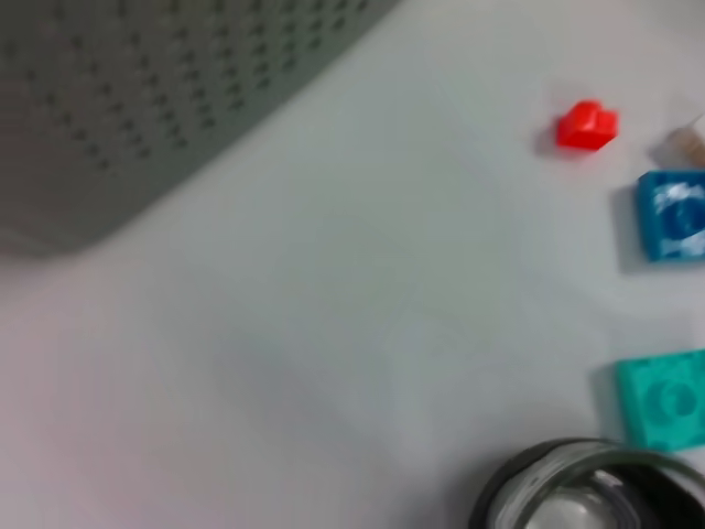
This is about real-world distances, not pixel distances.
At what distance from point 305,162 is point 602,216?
0.355 feet

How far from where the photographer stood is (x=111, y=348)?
0.725 feet

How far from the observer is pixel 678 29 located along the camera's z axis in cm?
25.9

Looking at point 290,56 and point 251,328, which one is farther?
point 251,328

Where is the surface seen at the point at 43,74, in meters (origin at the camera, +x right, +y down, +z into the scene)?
(-0.055, -0.036, 0.124)

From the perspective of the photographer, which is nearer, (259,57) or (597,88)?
(259,57)

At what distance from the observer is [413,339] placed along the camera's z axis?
229 mm

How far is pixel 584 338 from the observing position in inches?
9.22

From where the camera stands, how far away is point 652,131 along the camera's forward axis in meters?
0.250

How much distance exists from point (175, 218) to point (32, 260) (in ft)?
0.157

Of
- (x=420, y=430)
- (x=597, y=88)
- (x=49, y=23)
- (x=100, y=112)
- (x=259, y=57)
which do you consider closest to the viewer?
(x=49, y=23)

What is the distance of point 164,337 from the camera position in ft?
0.731

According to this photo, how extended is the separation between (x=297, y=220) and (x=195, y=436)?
0.261 ft

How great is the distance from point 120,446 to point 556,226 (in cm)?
16.6

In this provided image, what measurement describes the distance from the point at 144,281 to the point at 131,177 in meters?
0.046

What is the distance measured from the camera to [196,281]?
0.227m

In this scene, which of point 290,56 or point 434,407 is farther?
point 434,407

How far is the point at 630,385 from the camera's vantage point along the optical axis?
22.6cm

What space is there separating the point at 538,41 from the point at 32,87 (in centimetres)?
18.9

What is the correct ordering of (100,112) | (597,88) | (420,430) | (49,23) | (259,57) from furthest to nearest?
(597,88)
(420,430)
(259,57)
(100,112)
(49,23)

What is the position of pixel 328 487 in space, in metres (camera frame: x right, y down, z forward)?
(-0.005, 0.071, 0.219)

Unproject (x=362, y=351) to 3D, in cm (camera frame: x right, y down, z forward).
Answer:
(0.6, 2.8, 22.7)

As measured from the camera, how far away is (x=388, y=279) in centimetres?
23.2
